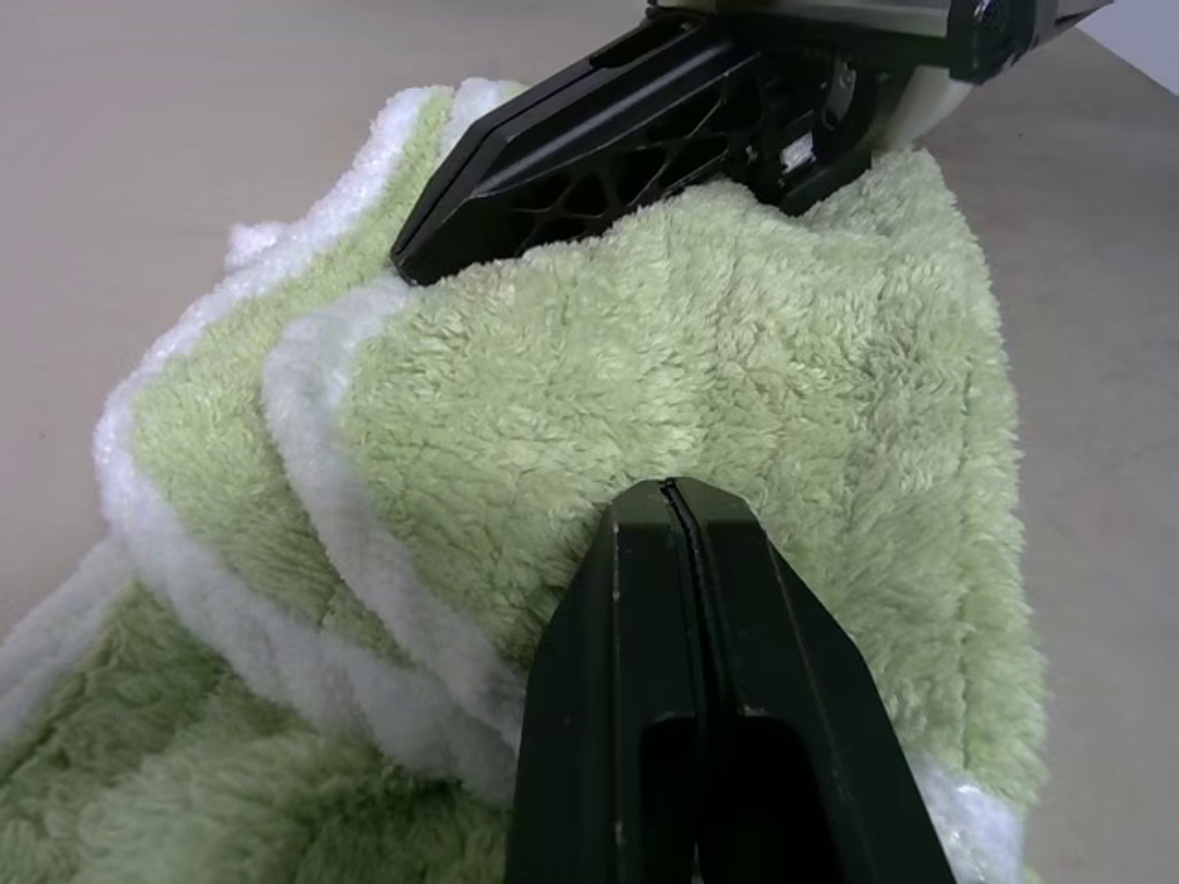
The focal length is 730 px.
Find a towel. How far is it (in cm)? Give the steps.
Location: (358, 468)
Edges: (100, 481), (1015, 481)
Span in the image = 1015 − 100 = 915 px
Physical span ≈ 12.1 cm
Distance = focal length × physical span / span in the image = 730 × 12.1 / 915 = 9.7 cm
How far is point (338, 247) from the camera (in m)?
0.132
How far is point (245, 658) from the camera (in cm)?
8.5
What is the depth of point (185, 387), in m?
0.105
